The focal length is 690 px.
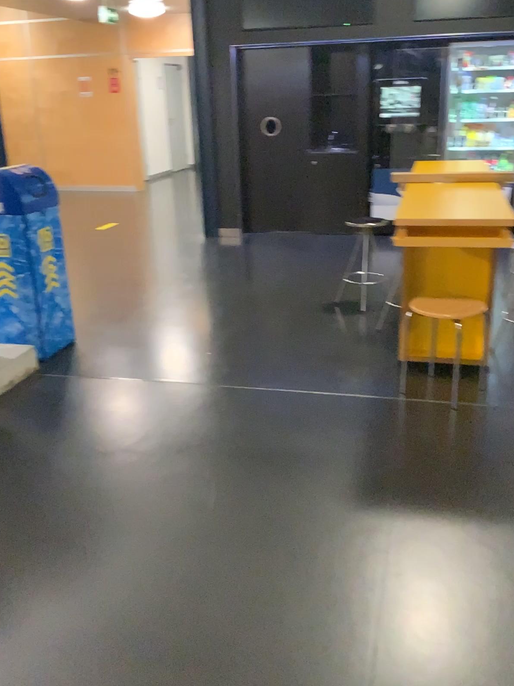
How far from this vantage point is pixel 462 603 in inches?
79.8

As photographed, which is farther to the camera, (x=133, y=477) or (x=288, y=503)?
(x=133, y=477)

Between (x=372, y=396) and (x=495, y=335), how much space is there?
913mm

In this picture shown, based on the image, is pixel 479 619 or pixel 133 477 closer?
pixel 479 619

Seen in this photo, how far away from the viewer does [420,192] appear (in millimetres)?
3386

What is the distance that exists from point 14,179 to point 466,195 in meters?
2.42

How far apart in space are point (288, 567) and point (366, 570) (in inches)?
9.6

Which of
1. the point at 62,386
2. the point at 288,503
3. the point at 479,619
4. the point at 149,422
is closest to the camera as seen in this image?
the point at 479,619

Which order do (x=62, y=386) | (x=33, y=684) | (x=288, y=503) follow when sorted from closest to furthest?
1. (x=33, y=684)
2. (x=288, y=503)
3. (x=62, y=386)

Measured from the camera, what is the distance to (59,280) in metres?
3.99

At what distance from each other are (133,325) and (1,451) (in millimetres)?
1656

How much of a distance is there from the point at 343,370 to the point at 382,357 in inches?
11.5

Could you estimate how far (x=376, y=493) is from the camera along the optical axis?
2.58 meters

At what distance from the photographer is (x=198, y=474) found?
2.75 m

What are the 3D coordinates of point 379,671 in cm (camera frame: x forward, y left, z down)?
(181, -32, 85)

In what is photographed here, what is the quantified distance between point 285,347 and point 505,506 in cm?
179

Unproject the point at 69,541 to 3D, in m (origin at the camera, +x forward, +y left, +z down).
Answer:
(2.37, 0.64, 0.67)

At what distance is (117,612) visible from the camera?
204 centimetres

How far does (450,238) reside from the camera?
3124 mm

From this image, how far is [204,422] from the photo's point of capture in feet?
10.4

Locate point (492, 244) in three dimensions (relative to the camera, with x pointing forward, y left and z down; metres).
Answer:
(3.22, -1.11, -0.47)

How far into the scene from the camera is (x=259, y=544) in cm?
232

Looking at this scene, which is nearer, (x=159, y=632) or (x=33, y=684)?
(x=33, y=684)
